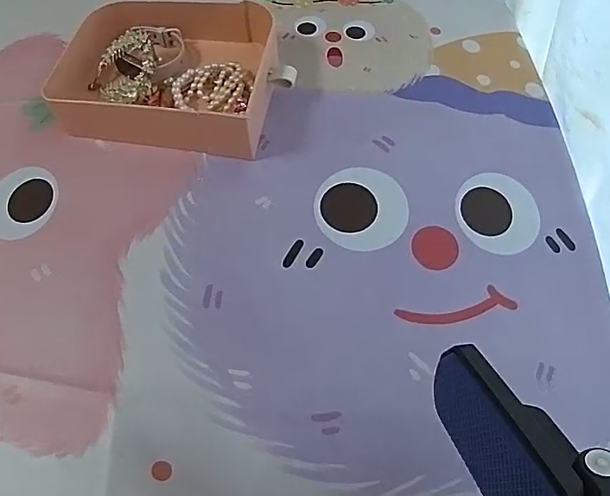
Note to self: check how much farther the spot at pixel (492,35) is from the camera than the spot at pixel (562,301). A rough figure will do.

Approximately 119 millimeters.

